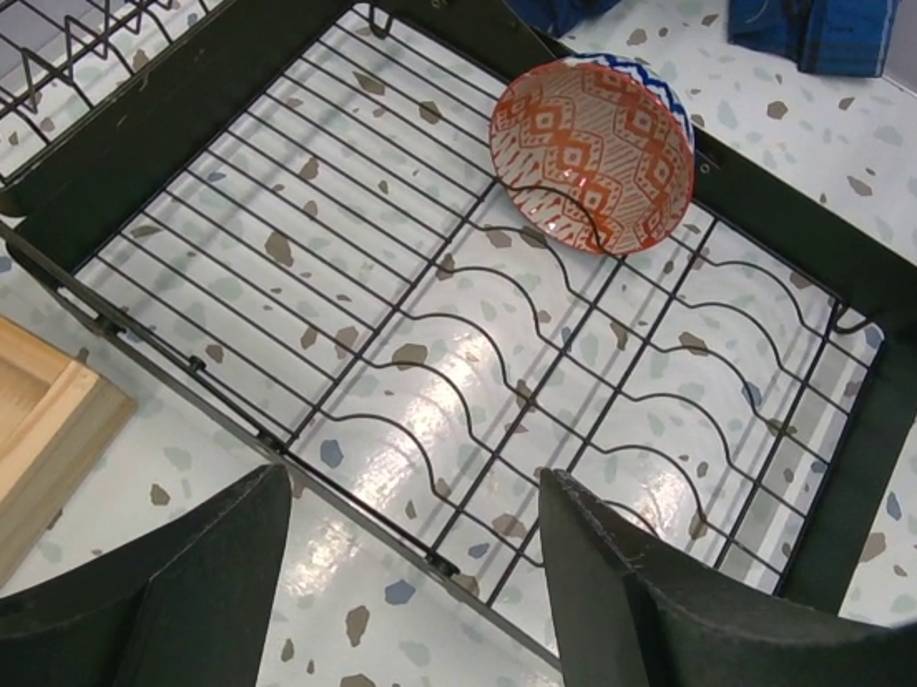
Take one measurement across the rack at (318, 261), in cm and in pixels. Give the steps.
True size ≈ 41.6 cm
Edges: (136, 70), (859, 548)
Size in the image = sqrt((859 - 136)^2 + (548 - 70)^2) = 867 px
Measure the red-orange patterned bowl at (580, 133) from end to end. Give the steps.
True size ≈ 11.6 cm
Edges: (515, 80), (669, 234)
Size in the image = sqrt((669 - 515)^2 + (234 - 80)^2) = 218 px
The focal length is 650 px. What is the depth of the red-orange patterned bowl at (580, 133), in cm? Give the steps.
Distance = focal length * true size / size in the image = 650 * 11.6 / 218 = 34.6 cm
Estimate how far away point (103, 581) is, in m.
0.082
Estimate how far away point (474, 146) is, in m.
0.425
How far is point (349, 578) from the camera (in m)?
0.332
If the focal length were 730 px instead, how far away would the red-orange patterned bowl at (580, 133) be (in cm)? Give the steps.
Distance = focal length * true size / size in the image = 730 * 11.6 / 218 = 38.8 cm
